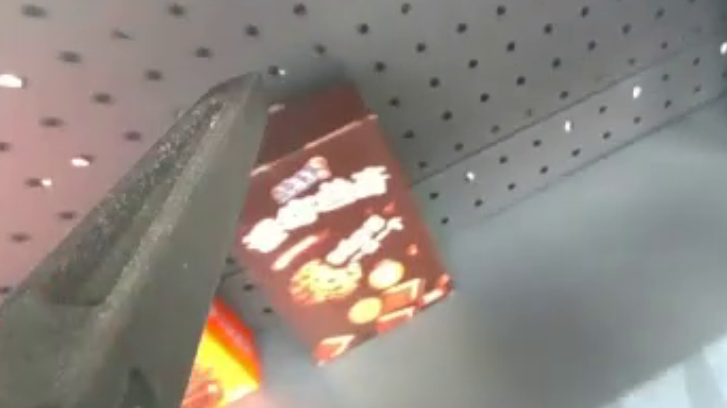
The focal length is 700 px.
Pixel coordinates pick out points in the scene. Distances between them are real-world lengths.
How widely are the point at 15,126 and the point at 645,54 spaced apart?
347 mm

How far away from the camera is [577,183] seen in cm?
45.3

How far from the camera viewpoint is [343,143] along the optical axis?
1.086 ft

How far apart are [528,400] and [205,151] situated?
0.299 m

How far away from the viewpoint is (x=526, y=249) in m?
0.431

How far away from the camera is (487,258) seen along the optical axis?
43.8cm

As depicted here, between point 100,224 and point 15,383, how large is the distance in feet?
0.071

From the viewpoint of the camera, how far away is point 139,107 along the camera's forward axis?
0.345 metres

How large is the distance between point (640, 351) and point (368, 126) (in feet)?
0.603

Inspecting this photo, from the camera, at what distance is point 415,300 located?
419 mm

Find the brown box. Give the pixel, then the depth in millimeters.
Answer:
(332,241), 367 millimeters

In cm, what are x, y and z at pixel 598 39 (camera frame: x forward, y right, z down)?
(40.0, 14.3, -10.0)

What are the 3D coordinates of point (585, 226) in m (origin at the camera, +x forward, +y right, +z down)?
(0.428, 0.142, 0.014)

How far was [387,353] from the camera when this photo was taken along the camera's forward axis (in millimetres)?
414

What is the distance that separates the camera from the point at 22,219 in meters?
0.364
